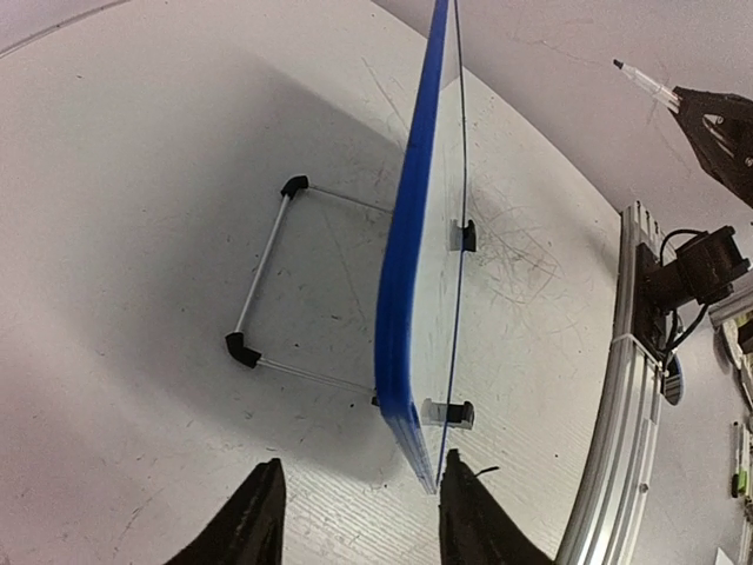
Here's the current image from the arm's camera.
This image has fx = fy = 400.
Question: Does the marker at pixel (660, 93) appear somewhere other than right of the photo's centre?
Answer: no

Question: Viewing the camera frame correctly, on which side of the gripper is the marker at pixel (660, 93), right or left?
Answer: right

